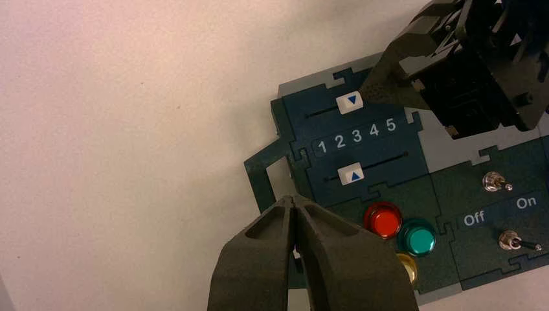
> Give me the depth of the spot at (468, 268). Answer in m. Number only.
0.240
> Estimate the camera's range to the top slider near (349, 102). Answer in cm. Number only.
22.9
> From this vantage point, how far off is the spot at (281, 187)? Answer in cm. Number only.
31.7
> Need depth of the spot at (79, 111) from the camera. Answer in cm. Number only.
31.7
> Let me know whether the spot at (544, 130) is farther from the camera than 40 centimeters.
No.
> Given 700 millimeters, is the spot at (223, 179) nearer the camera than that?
Yes.
